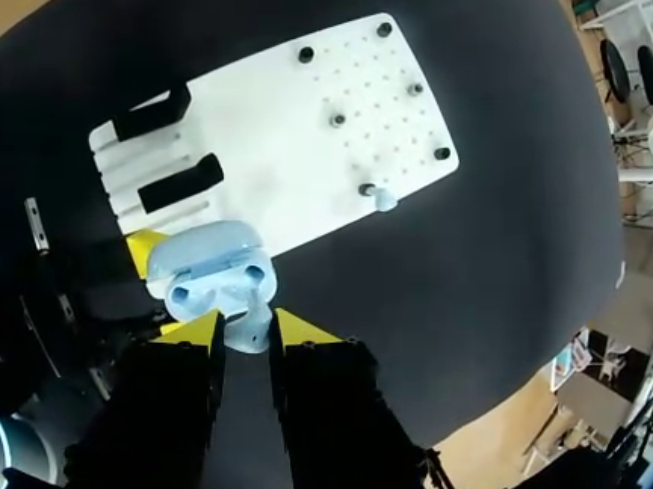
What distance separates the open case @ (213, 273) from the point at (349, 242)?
About 6.3 inches.

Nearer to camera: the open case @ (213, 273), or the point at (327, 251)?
The open case @ (213, 273).

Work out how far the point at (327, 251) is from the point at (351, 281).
About 1.4 inches.

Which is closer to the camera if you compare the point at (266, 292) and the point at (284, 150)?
The point at (266, 292).

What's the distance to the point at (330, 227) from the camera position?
About 10.2 inches.

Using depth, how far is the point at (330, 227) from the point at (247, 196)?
About 2.8 inches.

